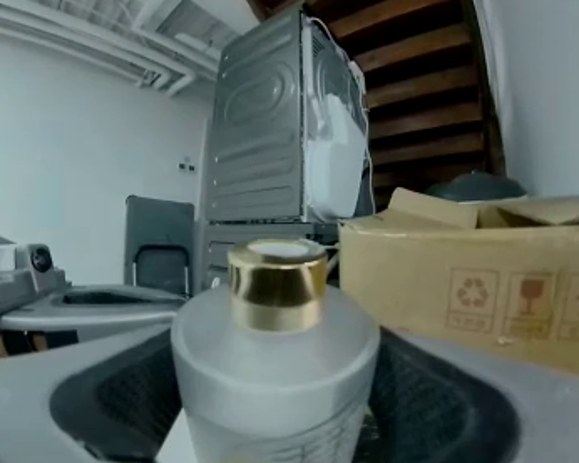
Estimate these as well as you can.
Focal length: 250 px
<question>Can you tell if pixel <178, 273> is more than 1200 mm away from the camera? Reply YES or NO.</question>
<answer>YES</answer>
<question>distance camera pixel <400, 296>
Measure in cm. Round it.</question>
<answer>Maybe 29 cm.</answer>
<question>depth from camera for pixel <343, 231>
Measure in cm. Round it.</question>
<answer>Pixel <343, 231> sits about 34 cm away.</answer>
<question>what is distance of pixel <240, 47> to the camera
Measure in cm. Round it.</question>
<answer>Looks like 93 cm.</answer>
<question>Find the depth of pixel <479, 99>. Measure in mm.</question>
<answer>1387 mm, roughly.</answer>
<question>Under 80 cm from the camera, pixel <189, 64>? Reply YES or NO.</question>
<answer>NO</answer>
